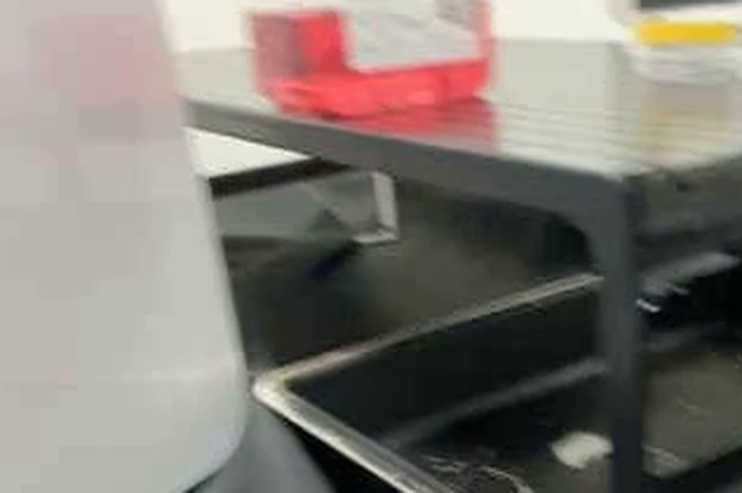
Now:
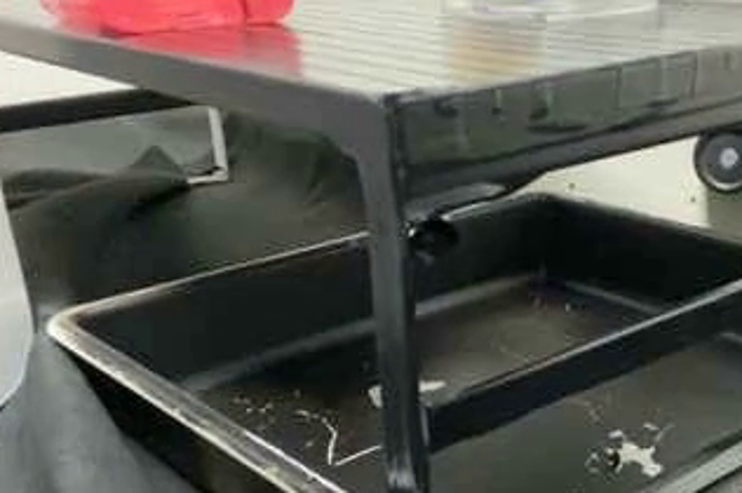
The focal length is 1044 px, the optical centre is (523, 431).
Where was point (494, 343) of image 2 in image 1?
[675, 399]
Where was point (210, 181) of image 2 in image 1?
[381, 241]
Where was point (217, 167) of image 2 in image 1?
[382, 226]
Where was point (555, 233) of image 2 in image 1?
[738, 286]
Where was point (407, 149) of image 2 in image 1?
[643, 224]
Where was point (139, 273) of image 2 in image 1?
[327, 334]
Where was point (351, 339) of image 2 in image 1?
[535, 396]
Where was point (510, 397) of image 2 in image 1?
[729, 464]
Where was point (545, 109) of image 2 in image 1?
out of view
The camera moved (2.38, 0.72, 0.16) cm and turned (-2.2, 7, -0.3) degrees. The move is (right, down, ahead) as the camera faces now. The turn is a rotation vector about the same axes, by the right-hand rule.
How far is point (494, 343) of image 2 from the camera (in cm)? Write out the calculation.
In image 1: (675, 399)
Lens distortion: small
Without the rotation = (675, 399) rotated by (2.2, -7, 0.3) degrees = (547, 360)
Shift in x = 547 − 494 = 53 px
Pixels from centre = 547 − 523 = 24 px
Depth = (focal length × move right − pixels from centre × move ahead) ÷ shift = (1044 × 2.38 − 24 × 0.16) ÷ 53 = (2484.72 − 3.84) ÷ 53 = 2480.88 ÷ 53 = 46.8 cm
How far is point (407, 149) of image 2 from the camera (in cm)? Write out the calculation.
In image 1: (643, 224)
Lens distortion: small
Without the rotation = (643, 224) rotated by (2.2, -7, 0.3) degrees = (517, 184)
Shift in x = 517 − 407 = 110 px
Pixels from centre = 517 − 523 = -6 px
Depth = (focal length × move right − pixels from centre × move ahead) ÷ shift = (1044 × 2.38 − (-6) × 0.16) ÷ 110 = (2484.72 − (-0.96)) ÷ 110 = 2485.68 ÷ 110 = 22.6 cm
